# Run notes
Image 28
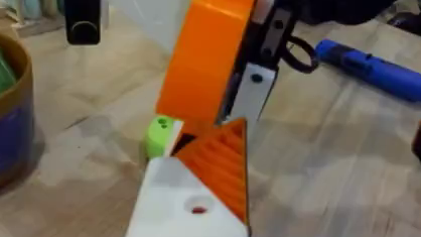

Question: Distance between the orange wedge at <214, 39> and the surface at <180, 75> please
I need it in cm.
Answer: 1.5 centimeters

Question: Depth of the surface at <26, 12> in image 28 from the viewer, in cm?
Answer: 53.2 centimeters

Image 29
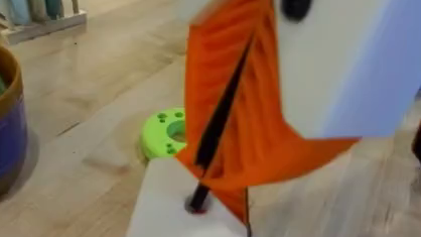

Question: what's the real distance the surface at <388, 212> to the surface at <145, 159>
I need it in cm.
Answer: 25.7 centimeters

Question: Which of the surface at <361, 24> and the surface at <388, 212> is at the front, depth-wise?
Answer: The surface at <361, 24>

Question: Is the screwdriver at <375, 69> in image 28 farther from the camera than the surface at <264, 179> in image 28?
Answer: Yes

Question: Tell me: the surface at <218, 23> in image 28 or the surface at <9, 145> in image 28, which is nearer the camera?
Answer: The surface at <218, 23> in image 28

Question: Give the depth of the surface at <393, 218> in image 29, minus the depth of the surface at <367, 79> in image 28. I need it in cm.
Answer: -23.3 centimeters

